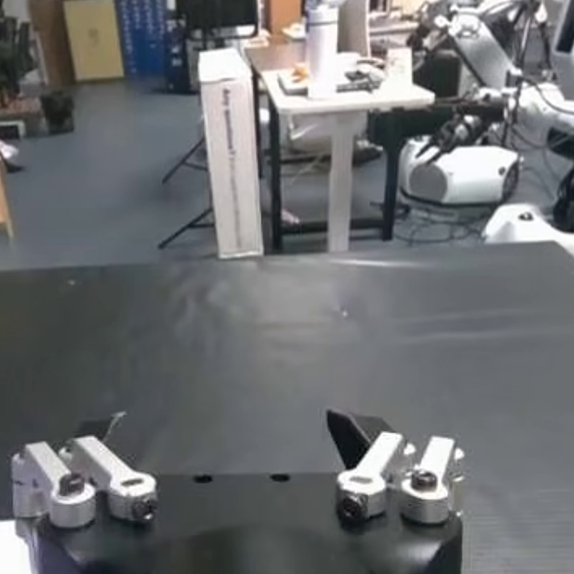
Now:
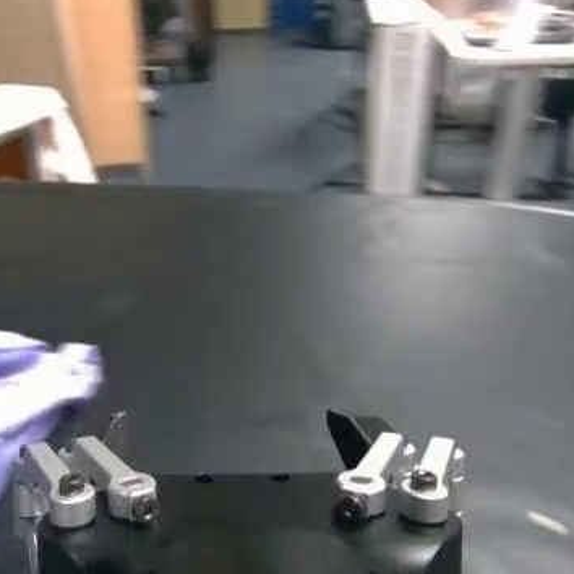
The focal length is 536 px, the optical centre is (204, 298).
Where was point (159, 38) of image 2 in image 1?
[18, 91]
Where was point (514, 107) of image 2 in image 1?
[337, 148]
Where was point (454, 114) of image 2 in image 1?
[299, 148]
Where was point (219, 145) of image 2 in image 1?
[84, 196]
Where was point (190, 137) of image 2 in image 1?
[53, 190]
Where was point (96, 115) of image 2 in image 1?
out of view
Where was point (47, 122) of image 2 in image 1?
out of view
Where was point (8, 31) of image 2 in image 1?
out of view
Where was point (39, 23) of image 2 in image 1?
out of view
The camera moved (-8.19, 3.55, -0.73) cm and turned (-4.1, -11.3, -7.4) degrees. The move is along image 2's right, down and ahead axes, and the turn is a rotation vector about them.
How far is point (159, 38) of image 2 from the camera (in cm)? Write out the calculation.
Match in image 1: (18, 91)
Lens distortion: small
Corrected for the turn = (18, 91) rotated by (4.1, 11.3, 7.4) degrees = (156, 40)
Disparity in x = 156 - 159 = -3 px, too small to triangulate
Depth by eye: about 542.5 cm
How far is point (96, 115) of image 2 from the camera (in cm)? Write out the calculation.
Match in image 1: out of view, so can't triangulate
Depth by eye: about 268.4 cm
